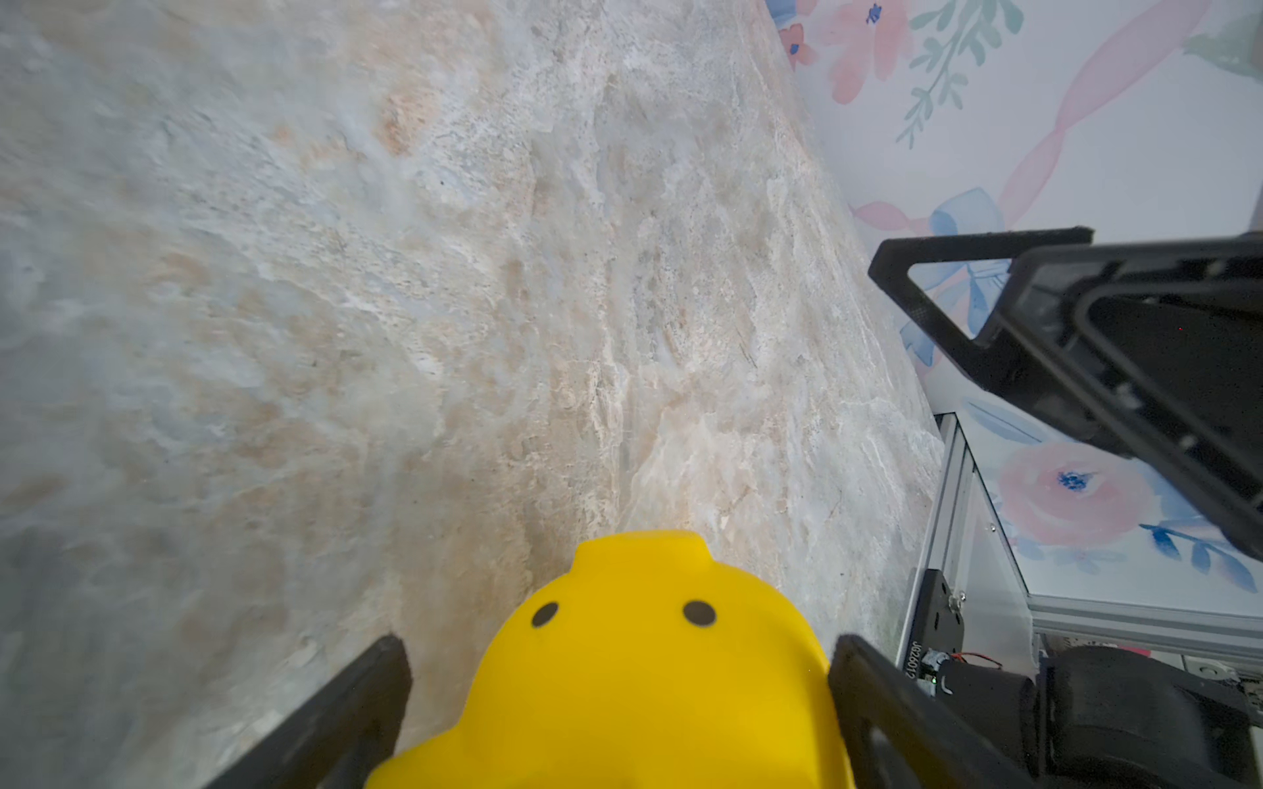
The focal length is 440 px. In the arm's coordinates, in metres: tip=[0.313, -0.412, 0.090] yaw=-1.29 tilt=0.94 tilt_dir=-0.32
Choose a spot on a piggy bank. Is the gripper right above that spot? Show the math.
Piggy bank: at (648, 682)
Where the gripper would land: (622, 651)
Gap right in the picture ≈ -0.004 m
Gap up in the picture ≈ -0.002 m
Picture right, in the arm's axes = (cos(yaw), sin(yaw)) = (cos(-1.29), sin(-1.29)) = (0.277, -0.961)
Picture up, in the arm's axes = (-sin(yaw), cos(yaw)) = (0.961, 0.277)
Move = gap right × picture right + gap up × picture up = -0.004 × (0.277, -0.961) + (-0.002) × (0.961, 0.277) = (-0.003, 0.003) m
Target = tip + move = (0.313, -0.412) + (-0.003, 0.003) = (0.310, -0.409) m
Distance to move = √((-0.003)² + 0.003²) = 0.004 m
Lined up (within 0.02 m)? 0.004 < 0.02, so yes
